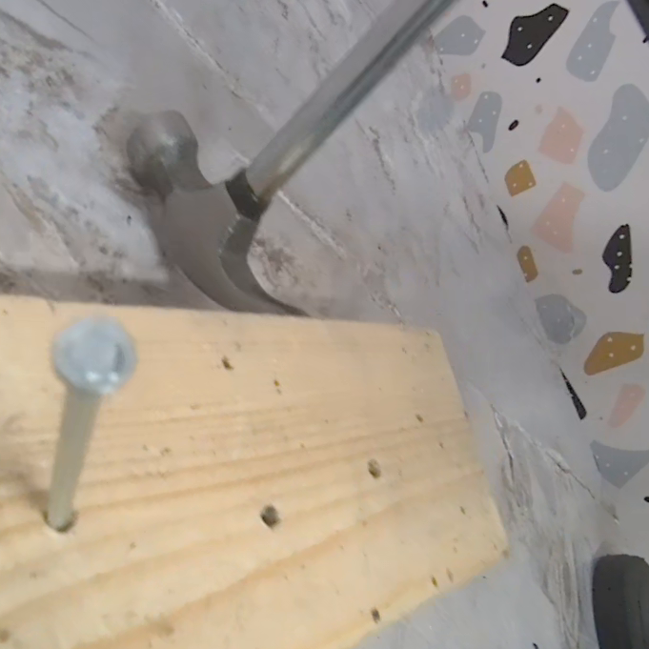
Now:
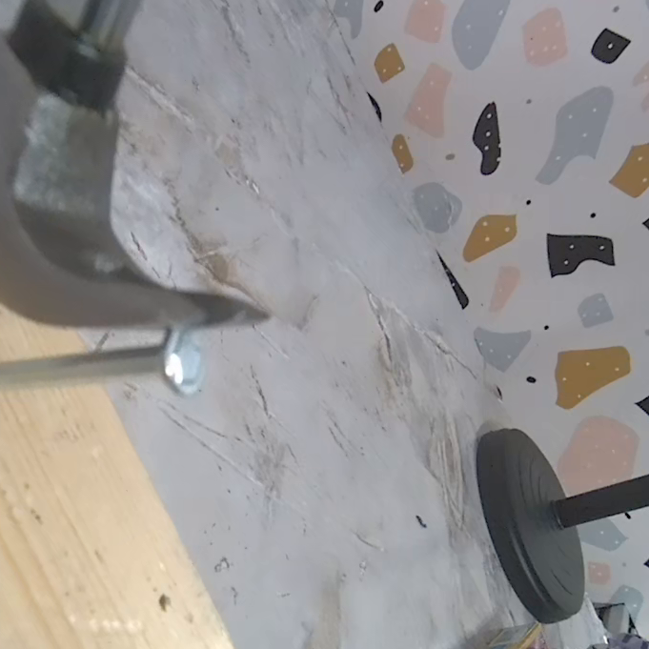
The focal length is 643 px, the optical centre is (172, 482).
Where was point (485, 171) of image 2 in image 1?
[614, 288]
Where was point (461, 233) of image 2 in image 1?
[584, 346]
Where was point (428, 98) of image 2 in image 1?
[558, 215]
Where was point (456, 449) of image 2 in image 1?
[573, 573]
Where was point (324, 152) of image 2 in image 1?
[456, 271]
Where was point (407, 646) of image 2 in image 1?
out of view
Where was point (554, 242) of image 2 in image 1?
out of view
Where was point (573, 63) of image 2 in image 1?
out of view
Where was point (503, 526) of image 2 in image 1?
out of view
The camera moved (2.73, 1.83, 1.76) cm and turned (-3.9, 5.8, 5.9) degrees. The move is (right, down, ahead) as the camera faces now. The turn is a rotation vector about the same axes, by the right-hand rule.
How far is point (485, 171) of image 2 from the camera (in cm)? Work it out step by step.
Match in image 1: (614, 288)
Lens distortion: small, but non-square pixels can throw off triangulation
Depth ≈ 48.4 cm
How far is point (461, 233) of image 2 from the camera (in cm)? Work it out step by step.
Match in image 1: (584, 346)
Lens distortion: small, but non-square pixels can throw off triangulation
Depth ≈ 50.4 cm
